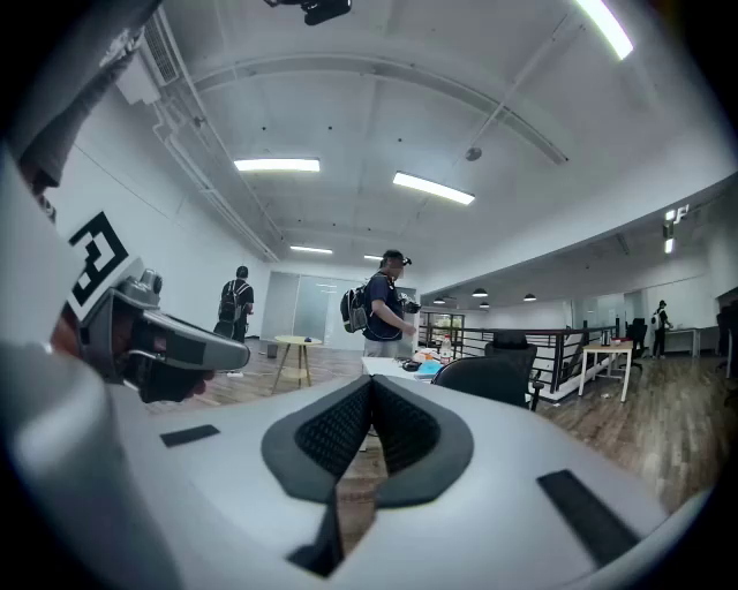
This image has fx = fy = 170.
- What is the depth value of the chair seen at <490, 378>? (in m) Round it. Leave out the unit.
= 0.5
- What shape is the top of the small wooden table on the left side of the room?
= Round
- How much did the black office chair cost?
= Can't tell from the photo
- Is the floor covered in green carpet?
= No, the floor has a brown wood-look surface.
